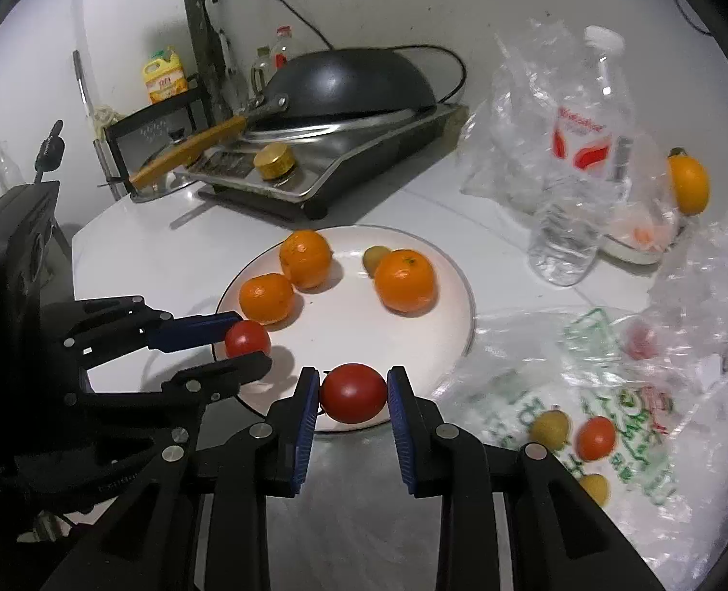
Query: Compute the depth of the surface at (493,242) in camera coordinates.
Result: 27.8 centimetres
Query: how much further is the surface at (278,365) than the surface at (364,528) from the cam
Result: 7.1 centimetres
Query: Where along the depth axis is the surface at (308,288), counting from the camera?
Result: 22.7 centimetres
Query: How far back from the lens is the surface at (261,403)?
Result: 15.4 centimetres
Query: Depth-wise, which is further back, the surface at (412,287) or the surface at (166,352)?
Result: the surface at (412,287)
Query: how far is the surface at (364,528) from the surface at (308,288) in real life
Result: 17.2 centimetres
